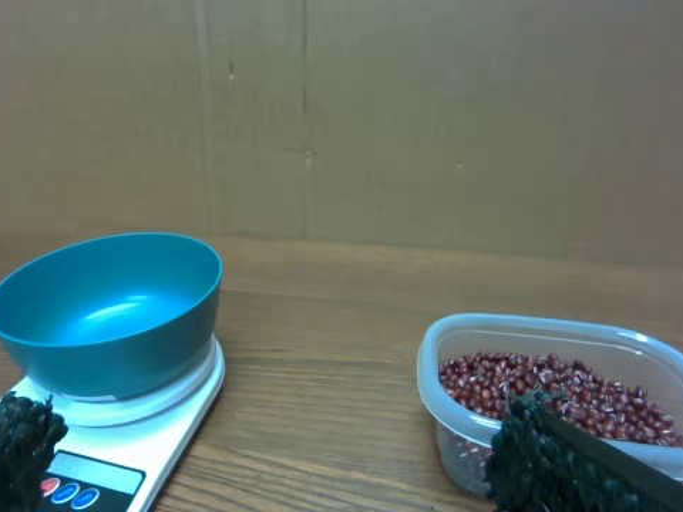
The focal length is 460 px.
Prompt: If you read the photo like a line of English text, does the bowl at (106,309) come after or before the middle?
Response: before

Prompt: Would shoving the bowl at (106,309) rightward bring it closer to the middle of the picture?
Response: yes

